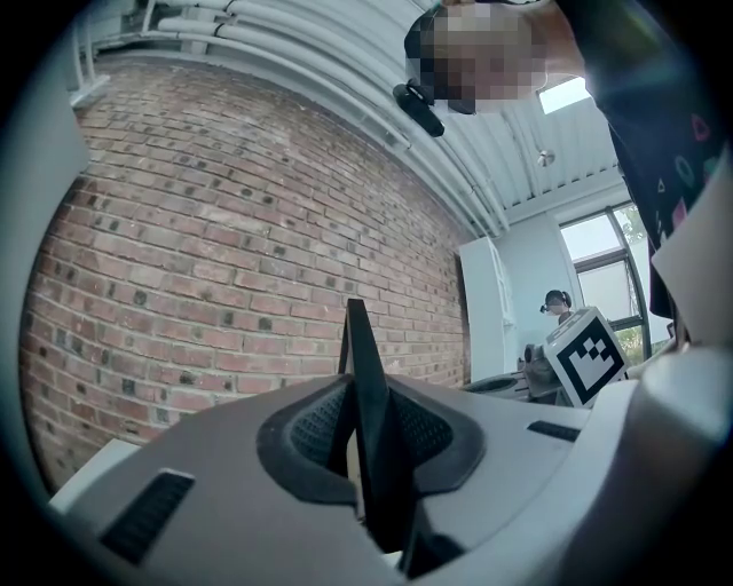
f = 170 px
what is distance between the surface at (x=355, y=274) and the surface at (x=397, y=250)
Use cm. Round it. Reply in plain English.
A string stretched from the surface at (x=355, y=274) to the surface at (x=397, y=250) would measure 36 centimeters.

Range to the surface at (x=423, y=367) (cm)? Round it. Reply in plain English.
The estimated depth of the surface at (x=423, y=367) from the camera is 90 centimeters.

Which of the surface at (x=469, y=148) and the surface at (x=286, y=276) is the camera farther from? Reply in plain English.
For the surface at (x=469, y=148) versus the surface at (x=286, y=276), the deeper object is the surface at (x=469, y=148).

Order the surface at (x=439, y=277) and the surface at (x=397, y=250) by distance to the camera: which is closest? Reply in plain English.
Of the surface at (x=439, y=277) and the surface at (x=397, y=250), the shallower in depth is the surface at (x=397, y=250).

